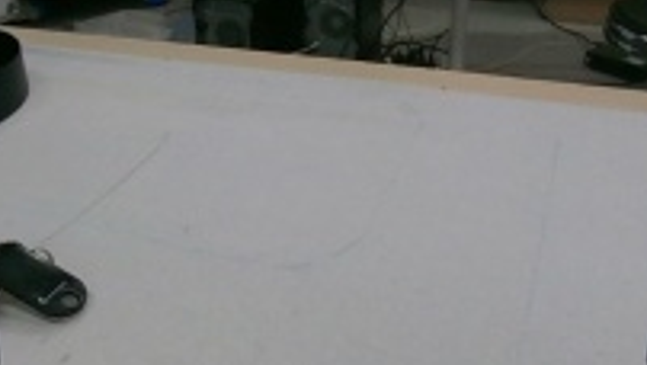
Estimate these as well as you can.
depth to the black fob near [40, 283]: 0.26 m
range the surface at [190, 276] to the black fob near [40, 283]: 0.06 m
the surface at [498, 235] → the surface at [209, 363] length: 0.14 m
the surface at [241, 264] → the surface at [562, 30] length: 2.48 m
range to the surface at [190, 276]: 0.28 m
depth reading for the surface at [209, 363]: 0.24 m
